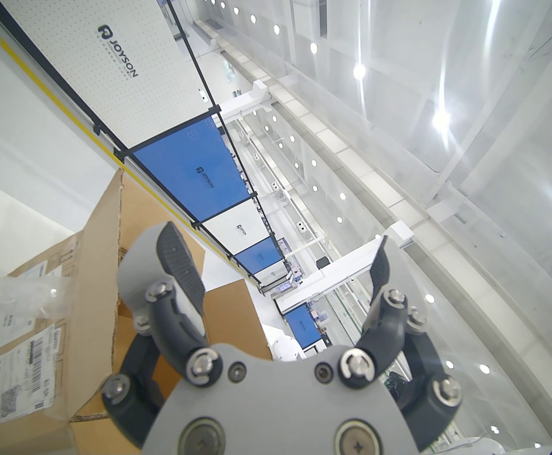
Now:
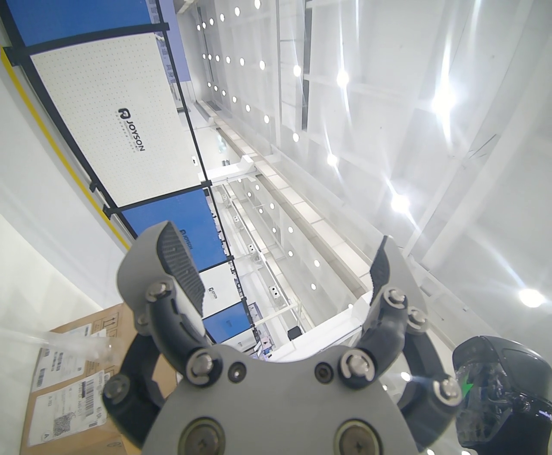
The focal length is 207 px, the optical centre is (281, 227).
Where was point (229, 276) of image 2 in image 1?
[255, 214]
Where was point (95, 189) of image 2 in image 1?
[100, 132]
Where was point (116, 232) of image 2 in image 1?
[133, 175]
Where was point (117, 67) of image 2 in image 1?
out of view
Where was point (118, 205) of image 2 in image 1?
[128, 146]
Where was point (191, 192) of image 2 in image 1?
[201, 122]
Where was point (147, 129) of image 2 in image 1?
[134, 47]
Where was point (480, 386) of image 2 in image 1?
out of view
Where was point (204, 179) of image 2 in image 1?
[211, 105]
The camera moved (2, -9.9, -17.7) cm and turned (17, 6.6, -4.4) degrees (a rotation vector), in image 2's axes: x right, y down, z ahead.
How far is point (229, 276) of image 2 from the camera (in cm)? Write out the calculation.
Match in image 1: (255, 214)
Lens distortion: small
Without the rotation = (255, 214) rotated by (-17, -6.6, 4.4) degrees = (228, 274)
Disparity in y = 274 - 276 = -2 px, too small to triangulate
Depth by eye: about 381.9 cm
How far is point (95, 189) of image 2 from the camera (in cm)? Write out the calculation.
Match in image 1: (100, 132)
Lens distortion: too large to triangulate
Depth by eye: about 203.7 cm
